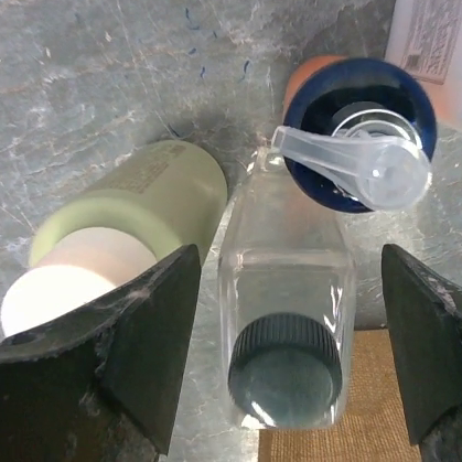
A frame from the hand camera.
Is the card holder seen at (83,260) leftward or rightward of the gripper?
I can't tell, because I don't see any card holder.
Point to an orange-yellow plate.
I'd need a view that shows the orange-yellow plate, and this one doesn't.
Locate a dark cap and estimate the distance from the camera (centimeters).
(287,319), 12.9 cm
